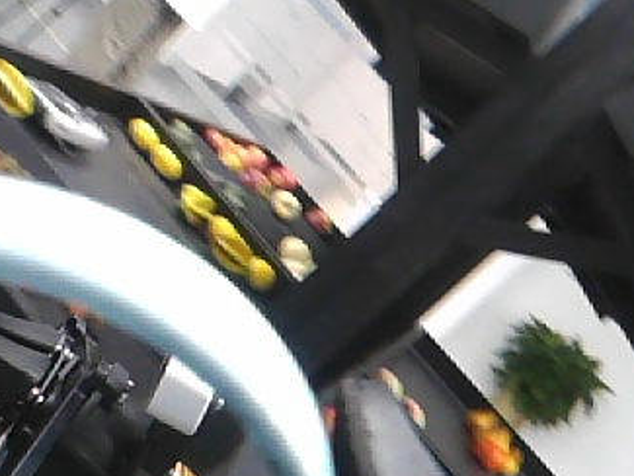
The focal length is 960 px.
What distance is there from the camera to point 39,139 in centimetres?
170.6

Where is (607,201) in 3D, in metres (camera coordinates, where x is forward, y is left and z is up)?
(0.923, -0.278, 0.035)

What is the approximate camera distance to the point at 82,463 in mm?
437

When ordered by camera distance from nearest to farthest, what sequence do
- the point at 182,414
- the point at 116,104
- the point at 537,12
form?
1. the point at 182,414
2. the point at 537,12
3. the point at 116,104

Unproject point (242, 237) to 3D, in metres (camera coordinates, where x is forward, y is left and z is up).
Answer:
(2.276, 0.175, 0.002)

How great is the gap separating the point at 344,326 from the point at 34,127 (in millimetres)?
952

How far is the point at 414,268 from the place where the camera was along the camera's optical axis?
0.973 meters

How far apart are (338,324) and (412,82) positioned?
26.2 centimetres

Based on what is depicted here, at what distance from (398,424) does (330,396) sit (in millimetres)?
990

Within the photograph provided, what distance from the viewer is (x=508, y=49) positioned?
941 mm

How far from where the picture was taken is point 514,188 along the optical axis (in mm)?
939

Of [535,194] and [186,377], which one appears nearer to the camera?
[186,377]

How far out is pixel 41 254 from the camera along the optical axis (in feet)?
0.263

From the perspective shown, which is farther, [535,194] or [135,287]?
[535,194]

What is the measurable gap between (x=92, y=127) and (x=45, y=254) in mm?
1831

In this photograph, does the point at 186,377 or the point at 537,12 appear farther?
the point at 537,12

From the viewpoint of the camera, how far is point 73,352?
44.5 centimetres

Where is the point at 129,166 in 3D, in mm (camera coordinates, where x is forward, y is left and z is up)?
(2059, 399, 152)

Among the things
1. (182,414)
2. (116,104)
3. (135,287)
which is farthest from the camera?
(116,104)

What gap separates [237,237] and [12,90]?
69.1 centimetres

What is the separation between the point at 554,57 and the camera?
36.29 inches

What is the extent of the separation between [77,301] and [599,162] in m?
0.883

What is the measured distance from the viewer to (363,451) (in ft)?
0.322
